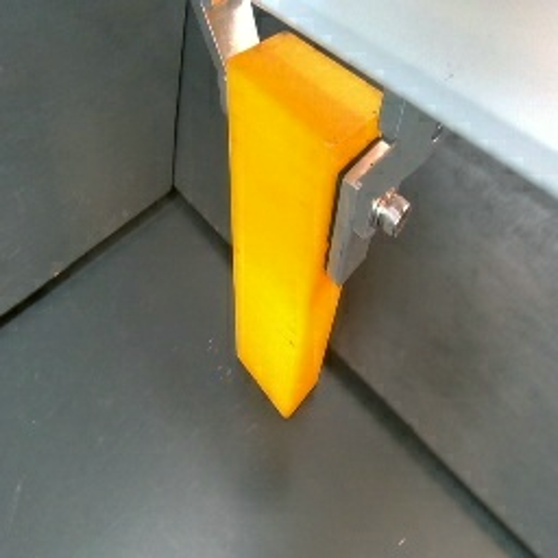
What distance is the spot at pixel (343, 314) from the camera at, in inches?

8.9 in, roughly.

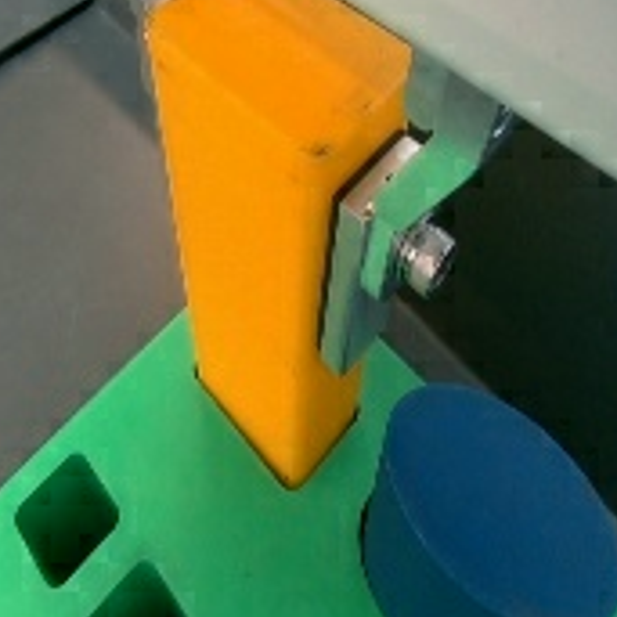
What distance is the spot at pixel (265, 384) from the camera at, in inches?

6.2 in, roughly.

